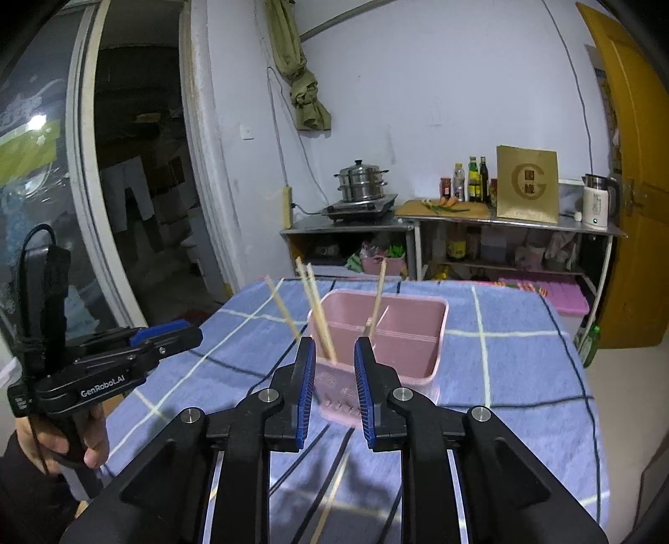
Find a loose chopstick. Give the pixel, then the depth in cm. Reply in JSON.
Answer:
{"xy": [330, 502], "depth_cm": 19.5}

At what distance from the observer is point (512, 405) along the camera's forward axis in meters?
0.24

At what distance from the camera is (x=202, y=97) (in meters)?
0.90

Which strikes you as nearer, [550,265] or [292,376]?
[292,376]

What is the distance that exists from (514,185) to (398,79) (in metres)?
0.96

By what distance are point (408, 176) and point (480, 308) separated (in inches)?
48.13

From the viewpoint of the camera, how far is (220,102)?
94.6cm

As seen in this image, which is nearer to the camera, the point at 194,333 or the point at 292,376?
the point at 292,376

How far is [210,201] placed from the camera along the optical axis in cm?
115.9

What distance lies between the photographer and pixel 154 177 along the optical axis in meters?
2.25

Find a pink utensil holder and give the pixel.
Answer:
[418,334]

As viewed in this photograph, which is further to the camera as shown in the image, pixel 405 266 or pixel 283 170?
pixel 283 170

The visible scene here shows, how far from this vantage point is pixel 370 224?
1.21 m

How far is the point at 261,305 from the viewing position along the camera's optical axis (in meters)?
0.61

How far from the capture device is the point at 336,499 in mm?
198

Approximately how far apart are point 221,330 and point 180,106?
225.1 cm

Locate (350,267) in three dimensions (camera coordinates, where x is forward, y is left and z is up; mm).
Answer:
(1422, -95, 76)

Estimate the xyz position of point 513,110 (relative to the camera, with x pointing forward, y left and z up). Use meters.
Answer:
(0.924, -1.009, 0.953)

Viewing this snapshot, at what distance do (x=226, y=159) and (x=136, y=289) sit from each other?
2.71m
